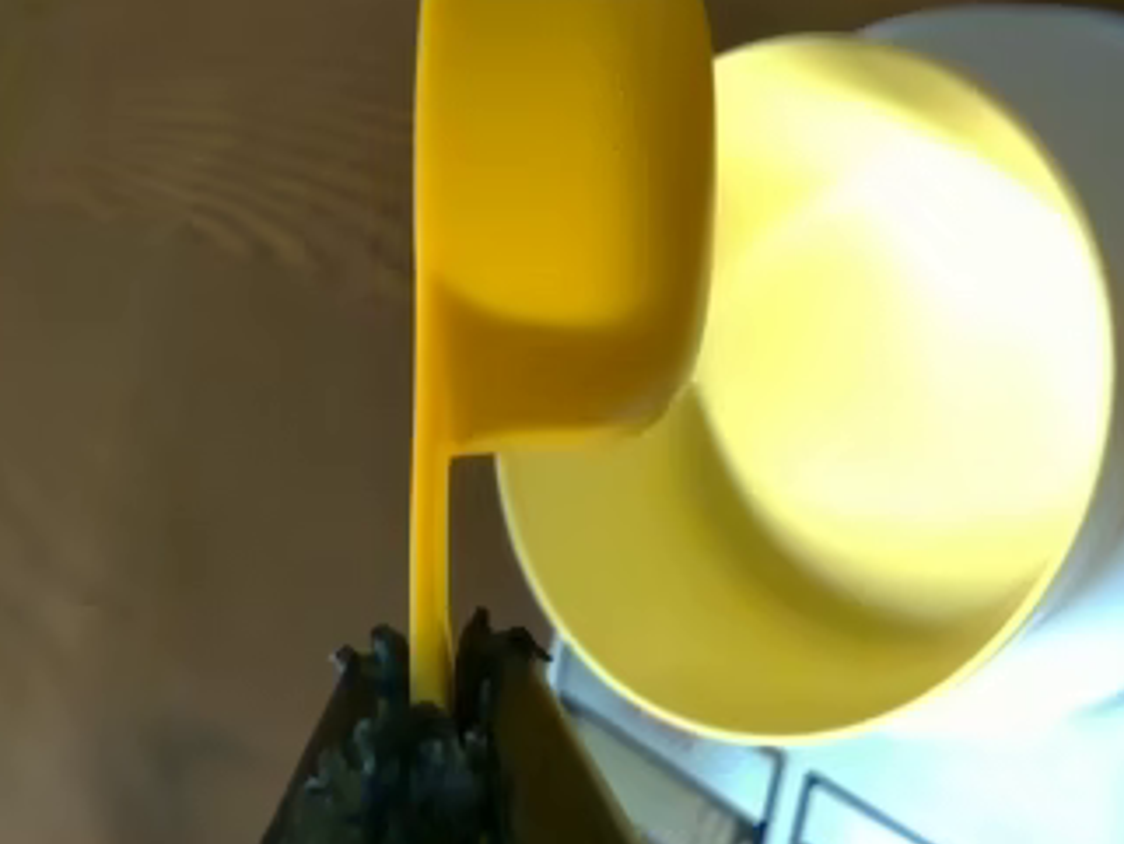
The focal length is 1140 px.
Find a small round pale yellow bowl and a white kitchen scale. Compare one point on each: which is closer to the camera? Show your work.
Small round pale yellow bowl: at (793, 551), depth ≈ 22.2 cm
White kitchen scale: at (1052, 828), depth ≈ 19.6 cm
Depths: 19.6 < 22.2
Closer: white kitchen scale
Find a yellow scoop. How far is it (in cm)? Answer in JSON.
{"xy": [562, 36], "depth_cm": 10.3}
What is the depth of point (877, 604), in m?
0.21
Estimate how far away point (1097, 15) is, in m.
0.21
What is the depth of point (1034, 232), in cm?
18.8
